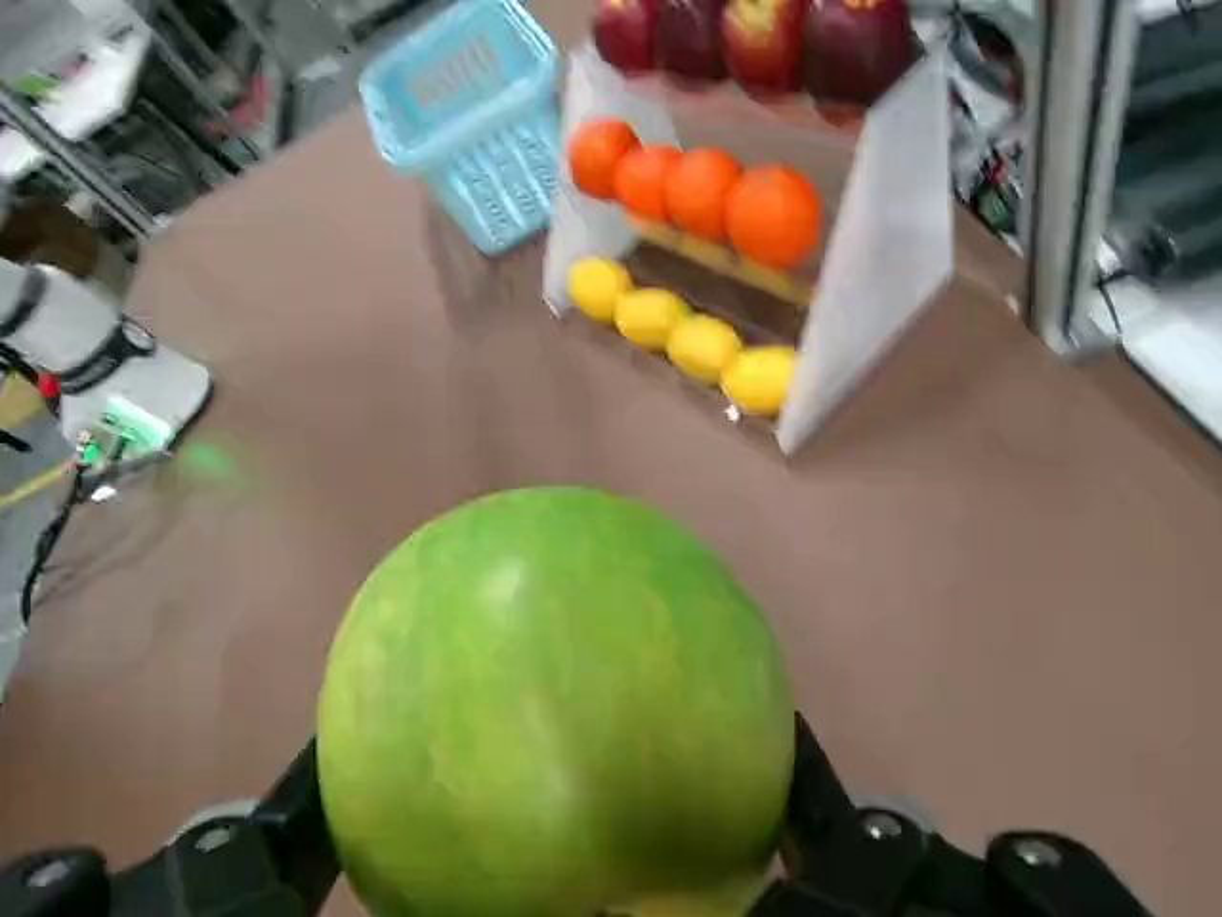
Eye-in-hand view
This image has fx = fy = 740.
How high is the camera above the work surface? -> It's 52.9cm up.
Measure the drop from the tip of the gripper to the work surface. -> The drop is 38.5cm.
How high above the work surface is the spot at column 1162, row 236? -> Its height is 5.8cm.
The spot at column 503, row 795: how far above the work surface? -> It's 43.9cm up.
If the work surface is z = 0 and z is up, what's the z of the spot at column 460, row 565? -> It's 44.5cm up.
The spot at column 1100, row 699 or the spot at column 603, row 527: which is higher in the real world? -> It's the spot at column 603, row 527.
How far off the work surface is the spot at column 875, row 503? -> Its height is 0.0cm.
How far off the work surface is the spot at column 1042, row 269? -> It's 6.8cm up.
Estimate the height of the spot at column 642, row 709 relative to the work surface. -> It's 43.3cm up.
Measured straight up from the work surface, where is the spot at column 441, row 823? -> It's 43.9cm up.
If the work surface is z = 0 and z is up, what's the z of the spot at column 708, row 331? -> Its height is 5.2cm.
